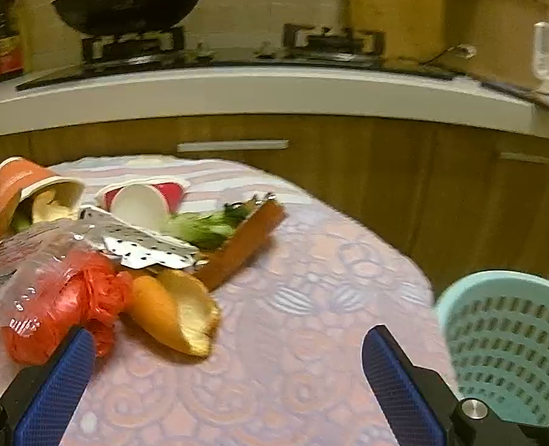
So how far away from us is pixel (78,343) in this picture? Give it in centimeters. A rough figure will do. Answer: ~9 cm
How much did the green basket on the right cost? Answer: Can't tell from the photo.
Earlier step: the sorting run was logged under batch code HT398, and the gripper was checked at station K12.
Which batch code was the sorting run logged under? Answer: Batch code HT398.
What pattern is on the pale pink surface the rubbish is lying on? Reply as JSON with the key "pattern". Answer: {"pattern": "swirls and flowers"}
So how far away from us is the peel seen at (191,314) in this picture? Give it in centimeters. A rough figure will do. Answer: ~22 cm
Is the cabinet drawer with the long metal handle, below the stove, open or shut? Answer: The drawer is shut.
